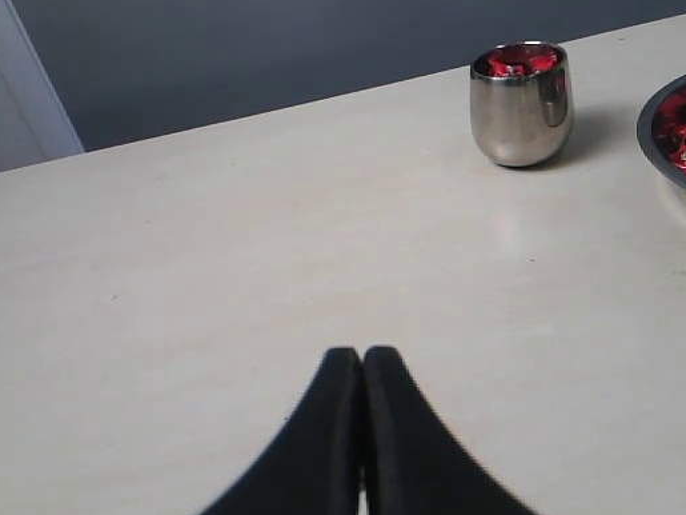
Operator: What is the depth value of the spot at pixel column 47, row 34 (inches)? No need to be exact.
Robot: Roughly 34in.
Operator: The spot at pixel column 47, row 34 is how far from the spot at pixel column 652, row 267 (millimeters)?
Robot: Just about 791mm.
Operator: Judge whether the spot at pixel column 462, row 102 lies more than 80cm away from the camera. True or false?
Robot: false
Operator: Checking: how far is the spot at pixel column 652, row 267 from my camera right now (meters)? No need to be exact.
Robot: 0.40m.
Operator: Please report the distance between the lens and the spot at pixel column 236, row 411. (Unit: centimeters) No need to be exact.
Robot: The camera is 37cm from the spot at pixel column 236, row 411.
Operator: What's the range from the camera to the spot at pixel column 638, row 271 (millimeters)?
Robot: Maybe 399mm.
